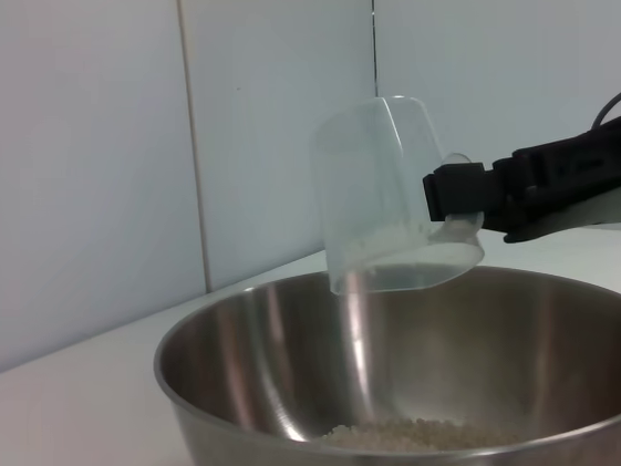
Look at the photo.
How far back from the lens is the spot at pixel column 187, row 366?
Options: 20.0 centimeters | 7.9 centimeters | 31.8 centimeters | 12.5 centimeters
31.8 centimeters

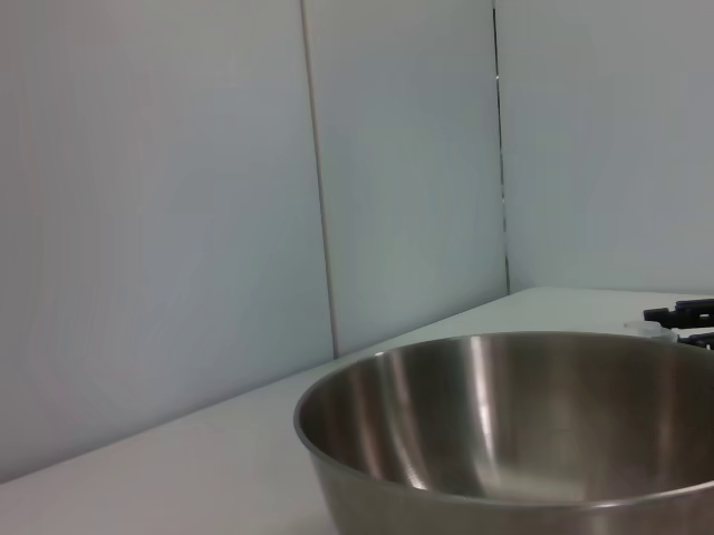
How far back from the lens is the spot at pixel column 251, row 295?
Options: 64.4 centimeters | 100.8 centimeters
64.4 centimeters

